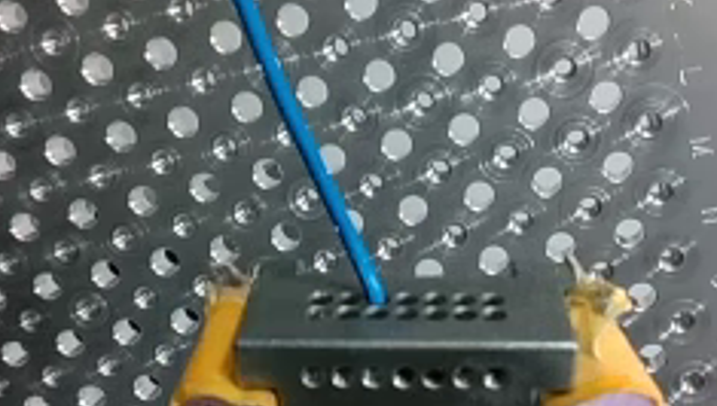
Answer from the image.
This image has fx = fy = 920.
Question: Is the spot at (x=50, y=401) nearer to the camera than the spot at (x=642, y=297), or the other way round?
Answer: The spot at (x=642, y=297).

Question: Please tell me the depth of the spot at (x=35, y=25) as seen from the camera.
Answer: Roughly 27.8 cm.

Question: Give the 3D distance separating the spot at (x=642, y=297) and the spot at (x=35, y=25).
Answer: Roughly 19.5 cm.

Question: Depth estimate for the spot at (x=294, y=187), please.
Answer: Roughly 27.8 cm.

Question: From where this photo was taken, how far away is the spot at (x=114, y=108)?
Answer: Roughly 28.0 cm.

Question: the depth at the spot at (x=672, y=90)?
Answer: Roughly 25.3 cm.

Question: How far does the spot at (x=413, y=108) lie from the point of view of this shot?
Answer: Roughly 26.5 cm.

